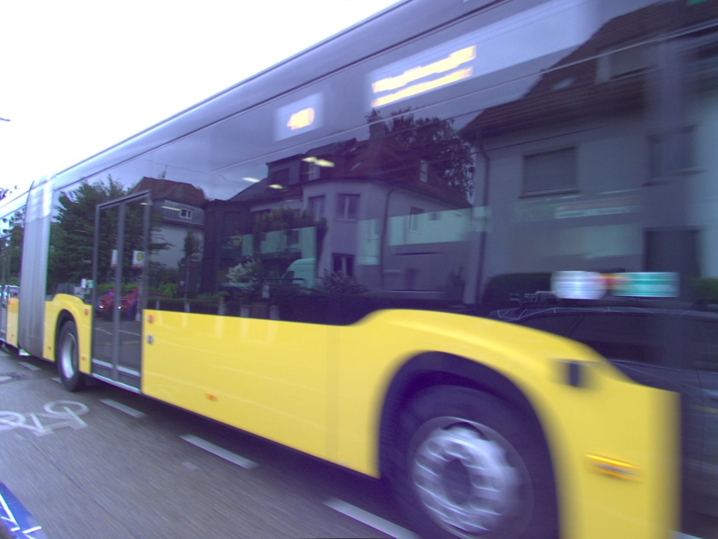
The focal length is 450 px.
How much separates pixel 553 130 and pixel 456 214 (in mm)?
585

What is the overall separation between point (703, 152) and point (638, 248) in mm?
2068

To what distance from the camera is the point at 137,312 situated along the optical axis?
4.53 metres

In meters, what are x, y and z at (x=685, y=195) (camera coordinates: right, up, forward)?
(2.26, 0.50, 3.16)

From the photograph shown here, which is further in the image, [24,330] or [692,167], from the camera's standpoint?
[24,330]

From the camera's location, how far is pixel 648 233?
175cm

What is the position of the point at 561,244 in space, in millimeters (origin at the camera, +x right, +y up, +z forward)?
(869, 106, 1945)

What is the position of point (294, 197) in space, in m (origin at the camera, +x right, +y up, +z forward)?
(-0.79, 0.85, 5.45)

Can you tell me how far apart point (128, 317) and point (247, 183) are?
1.82 m

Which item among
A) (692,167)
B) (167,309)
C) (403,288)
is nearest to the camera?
(403,288)

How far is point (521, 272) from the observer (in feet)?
6.42

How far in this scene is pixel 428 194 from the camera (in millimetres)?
2222

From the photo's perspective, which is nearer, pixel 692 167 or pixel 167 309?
pixel 692 167

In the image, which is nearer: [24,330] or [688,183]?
[688,183]

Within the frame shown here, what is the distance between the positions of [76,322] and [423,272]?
5134 mm

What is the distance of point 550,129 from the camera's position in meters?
2.00

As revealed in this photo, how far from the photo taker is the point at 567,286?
1.92 m

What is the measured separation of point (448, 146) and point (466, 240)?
0.49 meters

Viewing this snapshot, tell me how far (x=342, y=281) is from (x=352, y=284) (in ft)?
0.25

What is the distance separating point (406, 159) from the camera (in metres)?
2.60

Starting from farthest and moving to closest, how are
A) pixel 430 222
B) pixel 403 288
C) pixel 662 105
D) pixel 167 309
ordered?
pixel 167 309
pixel 403 288
pixel 430 222
pixel 662 105

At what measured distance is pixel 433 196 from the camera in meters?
2.73

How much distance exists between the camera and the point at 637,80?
71.0 inches
